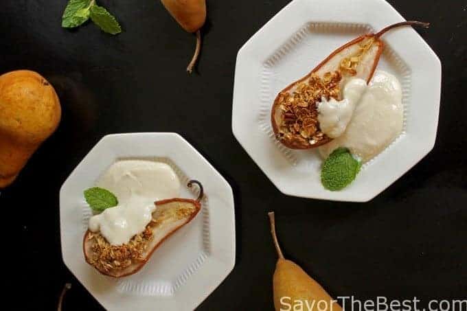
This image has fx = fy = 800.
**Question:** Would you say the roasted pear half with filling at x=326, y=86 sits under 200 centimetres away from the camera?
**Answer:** yes

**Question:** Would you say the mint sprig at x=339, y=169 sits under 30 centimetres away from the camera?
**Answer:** no

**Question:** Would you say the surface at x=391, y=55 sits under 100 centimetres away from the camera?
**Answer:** yes

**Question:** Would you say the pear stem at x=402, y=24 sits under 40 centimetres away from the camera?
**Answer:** no

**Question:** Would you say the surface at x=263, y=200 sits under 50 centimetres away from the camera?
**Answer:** no

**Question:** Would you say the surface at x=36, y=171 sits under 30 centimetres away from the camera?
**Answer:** no

